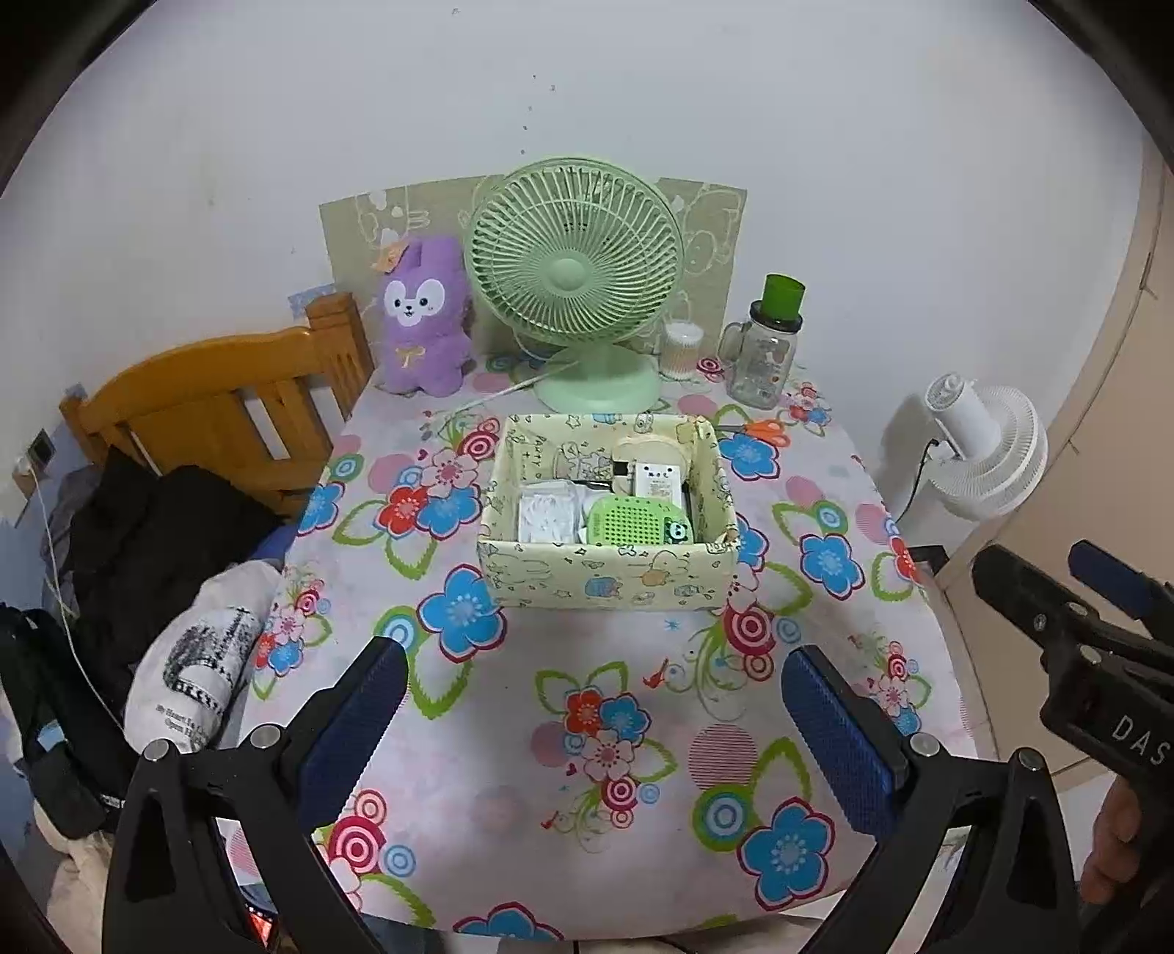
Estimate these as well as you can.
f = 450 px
Q1. Tap the cotton-swab jar on its side farthest from the purple plush rabbit. Does it scoot right or left as the camera sees it?
A1. Left

Q2. An arrow drawn on the photo from the purple plush rabbit to the cotton-swab jar points which way horizontally, right or left?
A2. Right

